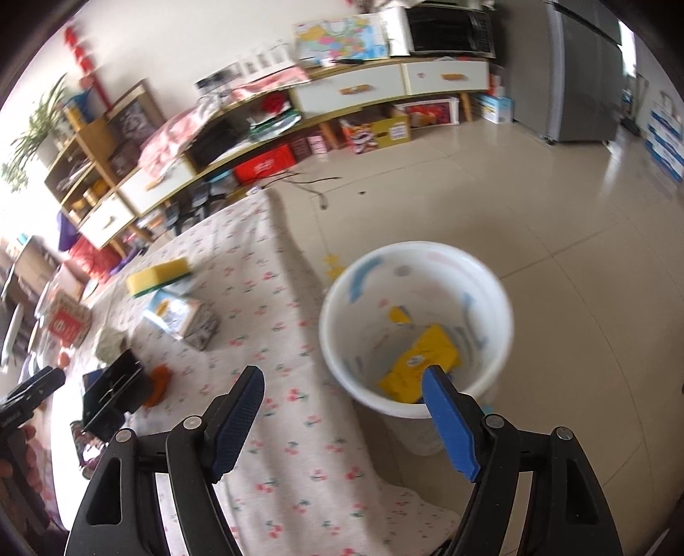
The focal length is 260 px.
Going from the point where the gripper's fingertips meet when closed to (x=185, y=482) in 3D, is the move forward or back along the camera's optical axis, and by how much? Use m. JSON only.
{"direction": "back", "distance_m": 0.084}

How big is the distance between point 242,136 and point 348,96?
0.506 m

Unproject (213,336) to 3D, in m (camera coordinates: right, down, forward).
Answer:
(-0.148, 0.040, 0.273)

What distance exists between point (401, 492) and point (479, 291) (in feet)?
0.905

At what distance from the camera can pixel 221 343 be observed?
0.266 metres

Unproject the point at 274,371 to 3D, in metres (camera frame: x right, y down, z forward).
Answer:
(-0.065, 0.067, 0.239)

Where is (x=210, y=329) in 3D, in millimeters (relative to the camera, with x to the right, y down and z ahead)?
(-149, 33, 270)

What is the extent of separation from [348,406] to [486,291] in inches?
7.33

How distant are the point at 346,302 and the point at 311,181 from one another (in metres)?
0.859

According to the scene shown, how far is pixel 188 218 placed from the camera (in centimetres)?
104.8

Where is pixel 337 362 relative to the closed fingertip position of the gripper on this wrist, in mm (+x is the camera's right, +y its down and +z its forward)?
(-6, 19, 103)

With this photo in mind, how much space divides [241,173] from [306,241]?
0.613 m

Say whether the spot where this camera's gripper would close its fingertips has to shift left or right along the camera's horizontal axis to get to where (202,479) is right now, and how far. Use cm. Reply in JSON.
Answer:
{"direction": "left", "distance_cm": 3.7}

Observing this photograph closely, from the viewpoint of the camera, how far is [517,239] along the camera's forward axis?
0.611 meters

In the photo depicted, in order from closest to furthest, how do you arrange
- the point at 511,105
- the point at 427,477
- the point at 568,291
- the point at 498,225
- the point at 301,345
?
the point at 301,345 < the point at 427,477 < the point at 568,291 < the point at 498,225 < the point at 511,105

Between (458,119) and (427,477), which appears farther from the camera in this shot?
(458,119)

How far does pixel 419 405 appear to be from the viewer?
19.8 cm

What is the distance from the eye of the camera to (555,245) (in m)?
0.569

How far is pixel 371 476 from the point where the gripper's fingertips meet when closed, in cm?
12.2

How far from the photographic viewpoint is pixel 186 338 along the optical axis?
240 millimetres

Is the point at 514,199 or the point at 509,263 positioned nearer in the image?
the point at 509,263

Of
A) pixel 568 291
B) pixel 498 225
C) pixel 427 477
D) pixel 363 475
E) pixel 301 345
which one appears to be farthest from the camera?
pixel 498 225

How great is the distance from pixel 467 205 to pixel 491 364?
679 mm

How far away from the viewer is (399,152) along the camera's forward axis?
3.186 ft

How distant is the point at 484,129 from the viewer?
98.5cm

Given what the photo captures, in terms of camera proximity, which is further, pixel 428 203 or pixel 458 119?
pixel 458 119

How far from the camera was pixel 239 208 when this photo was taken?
406 millimetres
